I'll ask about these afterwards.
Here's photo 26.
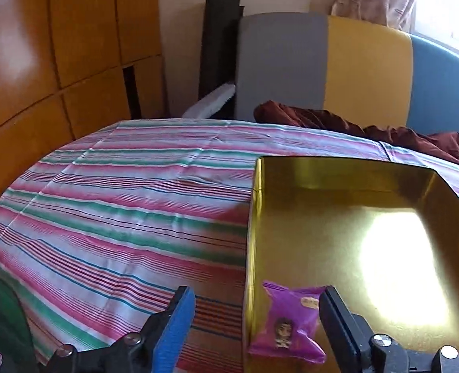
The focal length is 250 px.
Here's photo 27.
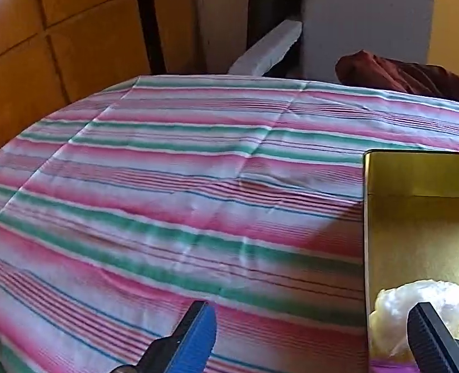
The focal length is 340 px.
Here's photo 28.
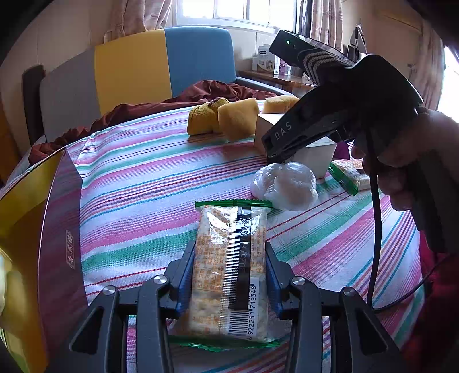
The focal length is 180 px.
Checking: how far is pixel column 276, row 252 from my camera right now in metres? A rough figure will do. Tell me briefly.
The depth is 0.13 meters.
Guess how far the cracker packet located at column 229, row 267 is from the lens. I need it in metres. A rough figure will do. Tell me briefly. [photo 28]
That's 0.09 meters.
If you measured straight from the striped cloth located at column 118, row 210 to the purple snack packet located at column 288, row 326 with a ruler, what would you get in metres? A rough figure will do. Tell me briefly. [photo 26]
I get 0.28 meters.
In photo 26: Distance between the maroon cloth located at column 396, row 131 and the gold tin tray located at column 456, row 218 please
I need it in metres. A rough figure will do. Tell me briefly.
About 0.33 meters apart.
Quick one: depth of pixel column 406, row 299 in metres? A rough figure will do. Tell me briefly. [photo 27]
Looks like 0.17 meters.
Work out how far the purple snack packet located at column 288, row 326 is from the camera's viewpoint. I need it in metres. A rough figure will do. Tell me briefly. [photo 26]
About 0.14 meters.
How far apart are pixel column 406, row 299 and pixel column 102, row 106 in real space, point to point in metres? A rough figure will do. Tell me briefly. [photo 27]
Somewhere around 0.59 meters.
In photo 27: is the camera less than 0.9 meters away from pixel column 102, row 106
Yep
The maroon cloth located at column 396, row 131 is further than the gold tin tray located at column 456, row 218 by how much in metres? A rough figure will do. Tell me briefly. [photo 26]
That's about 0.27 meters.
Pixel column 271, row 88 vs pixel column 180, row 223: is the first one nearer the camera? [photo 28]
Nope
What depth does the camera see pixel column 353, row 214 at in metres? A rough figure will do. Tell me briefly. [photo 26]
0.28 meters, roughly.
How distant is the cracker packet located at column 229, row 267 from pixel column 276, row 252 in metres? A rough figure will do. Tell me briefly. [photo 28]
Roughly 0.05 meters in a straight line.
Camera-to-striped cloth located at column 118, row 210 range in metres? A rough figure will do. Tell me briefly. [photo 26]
Close to 0.33 meters.
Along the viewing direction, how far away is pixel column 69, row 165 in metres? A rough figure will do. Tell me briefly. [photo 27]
Maybe 0.46 meters.
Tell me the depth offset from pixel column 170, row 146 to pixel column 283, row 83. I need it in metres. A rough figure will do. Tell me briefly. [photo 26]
About 0.46 meters.
